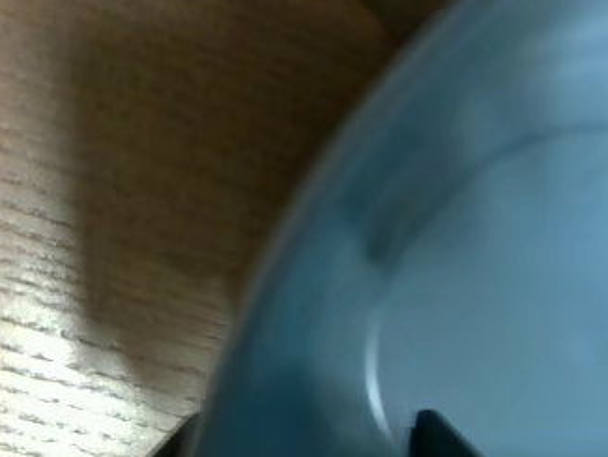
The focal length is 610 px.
- point <378, 107> depth value: 0.113 metres
- camera-to-point <324, 403> distance: 0.114 metres
- distance camera to point <341, 32>: 0.112 metres
